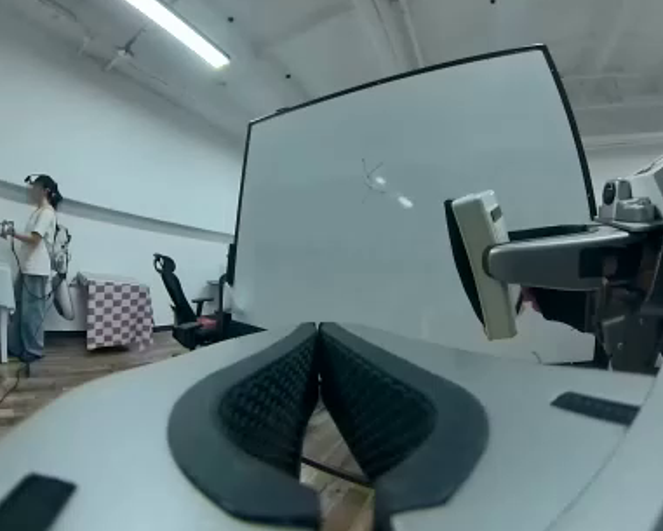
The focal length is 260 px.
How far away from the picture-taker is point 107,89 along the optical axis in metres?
1.884

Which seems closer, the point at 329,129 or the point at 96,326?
the point at 329,129

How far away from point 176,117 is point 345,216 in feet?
11.058

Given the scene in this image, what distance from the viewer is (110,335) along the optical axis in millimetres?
2225

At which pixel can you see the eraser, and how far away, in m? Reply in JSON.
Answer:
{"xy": [475, 262], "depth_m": 0.177}

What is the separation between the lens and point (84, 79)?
1625 millimetres

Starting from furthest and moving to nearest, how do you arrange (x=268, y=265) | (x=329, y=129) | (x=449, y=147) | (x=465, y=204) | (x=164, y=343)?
(x=164, y=343) > (x=268, y=265) > (x=329, y=129) > (x=449, y=147) > (x=465, y=204)

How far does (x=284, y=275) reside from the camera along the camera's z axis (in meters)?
0.962

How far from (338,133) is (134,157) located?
2873 millimetres

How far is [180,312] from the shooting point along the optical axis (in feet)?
7.333

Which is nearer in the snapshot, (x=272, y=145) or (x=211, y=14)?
(x=272, y=145)

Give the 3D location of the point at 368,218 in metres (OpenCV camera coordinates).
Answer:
(0.115, -0.143, 0.806)

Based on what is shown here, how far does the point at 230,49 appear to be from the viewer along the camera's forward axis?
2.214 m

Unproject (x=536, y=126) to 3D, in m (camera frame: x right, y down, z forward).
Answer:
(0.578, -0.345, 0.557)

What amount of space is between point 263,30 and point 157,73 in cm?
144.3

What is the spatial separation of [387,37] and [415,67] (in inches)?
29.74

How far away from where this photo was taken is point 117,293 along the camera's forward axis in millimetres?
2257

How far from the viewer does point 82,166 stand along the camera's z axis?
6.211 feet
